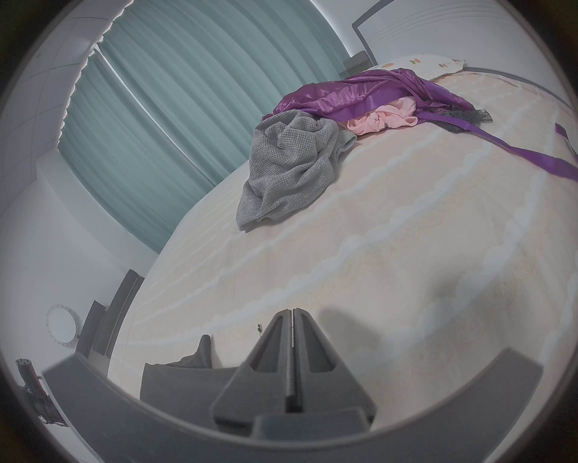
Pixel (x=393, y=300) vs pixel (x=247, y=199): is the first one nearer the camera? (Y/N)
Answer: Y
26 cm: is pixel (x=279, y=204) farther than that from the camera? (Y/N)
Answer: N
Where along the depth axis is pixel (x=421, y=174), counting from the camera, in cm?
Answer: 12.7
